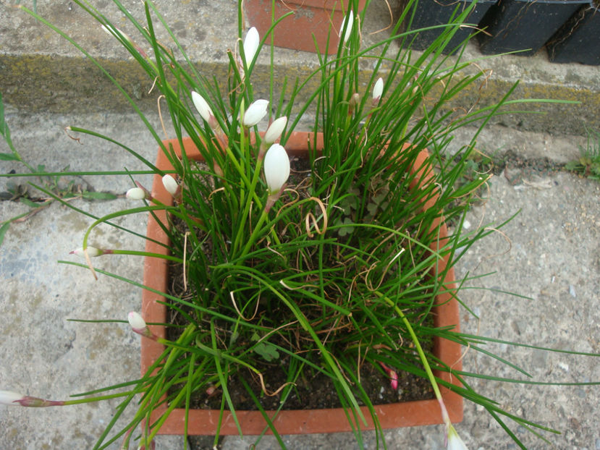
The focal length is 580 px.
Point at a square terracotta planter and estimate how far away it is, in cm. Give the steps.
Position in the image: (291, 416)
Edge pixels: (143, 277), (460, 407)
Apparent span = sqrt((460 - 143)^2 + (407 - 277)^2) = 343 px
Real span ≈ 31.3 cm
Distance = focal length * real span / apparent span = 580 * 31.3 / 343 = 52.9 cm
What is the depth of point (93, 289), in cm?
72.9
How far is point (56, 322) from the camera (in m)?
0.711
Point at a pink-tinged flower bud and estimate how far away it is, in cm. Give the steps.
Position in the image: (276, 168)
Edge pixels: (275, 193), (278, 144)
Apparent span = sqrt((278 - 275)^2 + (193 - 144)^2) = 49 px
Real span ≈ 3.2 cm
Distance = focal length * real span / apparent span = 580 * 3.2 / 49 = 37.9 cm
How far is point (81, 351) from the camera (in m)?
0.696
